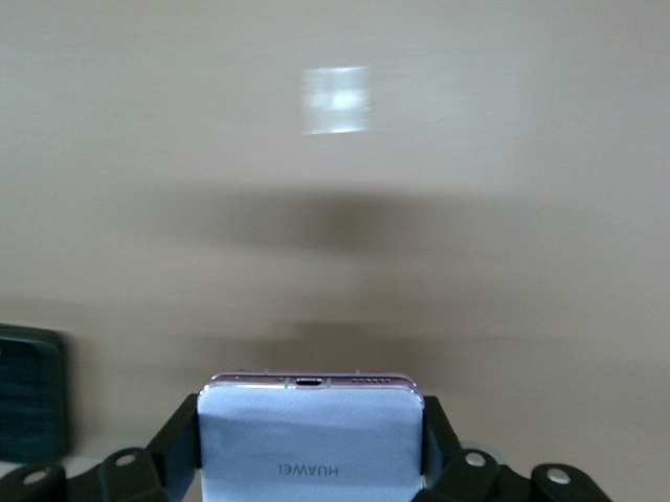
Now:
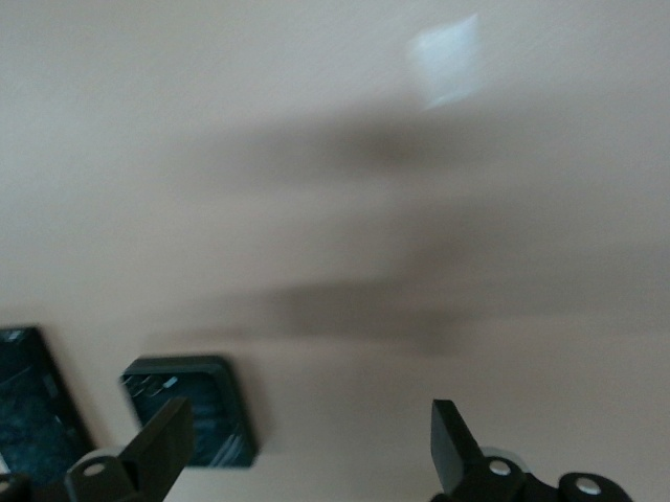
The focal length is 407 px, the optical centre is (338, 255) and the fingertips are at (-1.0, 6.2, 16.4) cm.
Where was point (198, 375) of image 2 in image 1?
[21, 347]
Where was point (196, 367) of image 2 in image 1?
[25, 341]
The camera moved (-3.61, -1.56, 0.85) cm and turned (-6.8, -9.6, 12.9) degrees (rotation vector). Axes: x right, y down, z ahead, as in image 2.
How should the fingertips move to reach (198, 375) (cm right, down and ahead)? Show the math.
Match in image 1: (21, 347)
Lens distortion: small
With the camera's turn undone = (21, 347) rotated by (6.8, 9.6, -12.9) degrees = (144, 344)
Parallax in x = 144 - 198 = -54 px
Pixels from centre = 144 - 338 = -194 px
Depth = (focal length · move right - pixels from centre · move ahead) / parallax = (407 · (-3.61) - (-194) · 0.85) / (-54) = (-1469.27 - (-164.9)) / (-54) = -1304.37 / (-54) = 24.2 cm
Right of the camera = (x - centre x) · depth / focal length = (198 - 338) · 24.2 / 407 = -8.3 cm
Down from the camera = (y - centre y) · depth / focal length = (375 - 255) · 24.2 / 407 = 7.1 cm
From the fingertips = (right, down, depth) - fingertips = (-8.3, 7.1, 24.2) - (-1.0, 6.2, 16.4) = (-7.3, 0.9, 7.8) cm
Between the fingers? no
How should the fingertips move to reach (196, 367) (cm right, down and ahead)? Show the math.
Match in image 1: (25, 341)
Lens distortion: small
With the camera's turn undone = (25, 341) rotated by (6.8, 9.6, -12.9) degrees = (145, 338)
Parallax in x = 145 - 196 = -51 px
Pixels from centre = 145 - 338 = -193 px
Depth = (focal length · move right - pixels from centre · move ahead) / parallax = (407 · (-3.61) - (-193) · 0.85) / (-51) = (-1469.27 - (-164.05)) / (-51) = -1305.22 / (-51) = 25.6 cm
Right of the camera = (x - centre x) · depth / focal length = (196 - 338) · 25.6 / 407 = -8.9 cm
Down from the camera = (y - centre y) · depth / focal length = (367 - 255) · 25.6 / 407 = 7.0 cm
From the fingertips = (right, down, depth) - fingertips = (-8.9, 7.0, 25.6) - (-1.0, 6.2, 16.4) = (-7.9, 0.8, 9.2) cm
Between the fingers? no
